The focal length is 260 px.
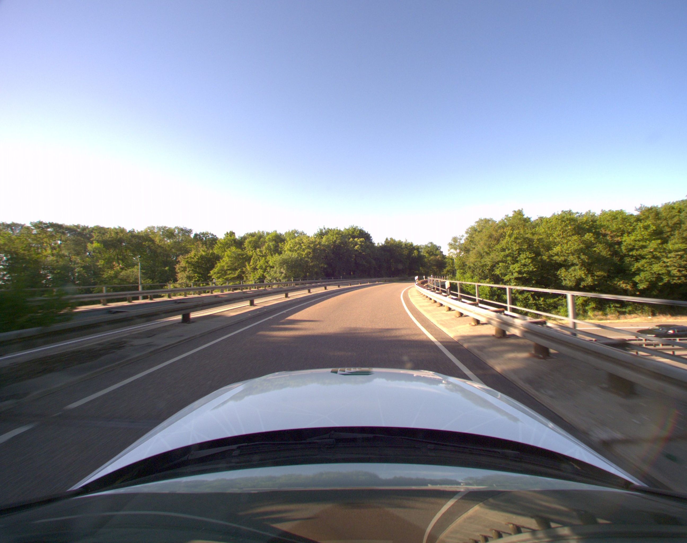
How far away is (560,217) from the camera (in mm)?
39595

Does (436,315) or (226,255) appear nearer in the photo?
(436,315)

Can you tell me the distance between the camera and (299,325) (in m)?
7.60

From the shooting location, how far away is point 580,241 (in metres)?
37.5

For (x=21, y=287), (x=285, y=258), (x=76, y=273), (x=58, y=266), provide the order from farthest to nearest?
(x=76, y=273), (x=58, y=266), (x=285, y=258), (x=21, y=287)

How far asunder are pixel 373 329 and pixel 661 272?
5009 cm

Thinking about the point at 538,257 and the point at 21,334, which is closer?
the point at 21,334

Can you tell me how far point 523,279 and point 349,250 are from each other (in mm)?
31394

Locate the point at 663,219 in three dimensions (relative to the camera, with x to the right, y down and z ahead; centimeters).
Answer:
(4573, -724, 3737)

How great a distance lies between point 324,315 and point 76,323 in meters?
6.37

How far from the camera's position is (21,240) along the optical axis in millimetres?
76395

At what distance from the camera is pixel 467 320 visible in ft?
25.1

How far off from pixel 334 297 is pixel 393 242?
191 ft

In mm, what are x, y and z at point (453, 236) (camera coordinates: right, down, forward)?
(19438, -6069, 47542)

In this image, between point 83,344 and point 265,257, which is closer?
point 83,344

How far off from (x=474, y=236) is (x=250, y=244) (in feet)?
155

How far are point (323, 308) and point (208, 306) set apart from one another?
4.69 metres

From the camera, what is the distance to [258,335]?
6.39m

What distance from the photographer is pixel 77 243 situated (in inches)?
3128

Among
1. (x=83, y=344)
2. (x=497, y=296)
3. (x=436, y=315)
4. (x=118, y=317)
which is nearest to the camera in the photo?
(x=118, y=317)

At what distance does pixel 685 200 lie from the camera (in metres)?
43.1

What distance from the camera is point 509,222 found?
178ft

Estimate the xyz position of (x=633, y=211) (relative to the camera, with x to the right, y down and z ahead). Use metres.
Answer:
(43.44, -8.75, 39.21)
